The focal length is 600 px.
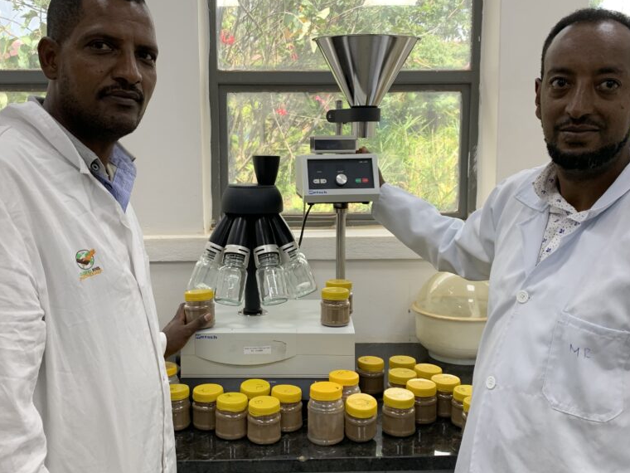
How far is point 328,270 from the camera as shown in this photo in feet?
6.79

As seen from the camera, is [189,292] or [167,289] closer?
[189,292]

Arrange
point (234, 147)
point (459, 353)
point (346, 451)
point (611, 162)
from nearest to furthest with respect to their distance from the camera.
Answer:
point (611, 162) < point (346, 451) < point (459, 353) < point (234, 147)

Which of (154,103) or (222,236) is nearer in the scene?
(222,236)

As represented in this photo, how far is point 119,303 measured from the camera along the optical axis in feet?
3.35

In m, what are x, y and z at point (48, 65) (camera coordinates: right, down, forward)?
(-0.45, -0.29, 1.00)

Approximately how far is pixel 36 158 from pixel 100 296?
0.79 feet

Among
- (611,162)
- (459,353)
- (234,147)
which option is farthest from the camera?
(234,147)

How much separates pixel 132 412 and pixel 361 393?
621 millimetres

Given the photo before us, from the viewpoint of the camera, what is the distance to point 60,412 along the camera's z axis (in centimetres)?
91

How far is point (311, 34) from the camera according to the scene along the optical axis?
2141 mm

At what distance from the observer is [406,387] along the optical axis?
155 centimetres

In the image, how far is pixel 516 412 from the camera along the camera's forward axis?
1.08 m

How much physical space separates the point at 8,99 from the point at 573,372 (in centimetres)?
197

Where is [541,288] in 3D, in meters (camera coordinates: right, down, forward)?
(0.41, 0.09, 1.10)

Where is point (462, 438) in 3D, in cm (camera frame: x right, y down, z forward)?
(32, 44, 132)

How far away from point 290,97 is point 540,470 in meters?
1.53

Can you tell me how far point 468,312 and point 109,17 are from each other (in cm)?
138

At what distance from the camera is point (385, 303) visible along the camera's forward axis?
2106 mm

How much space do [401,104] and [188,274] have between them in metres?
0.97

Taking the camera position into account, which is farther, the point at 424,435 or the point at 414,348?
the point at 414,348

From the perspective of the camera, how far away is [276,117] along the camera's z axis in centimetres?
219

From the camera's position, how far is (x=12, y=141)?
913 millimetres
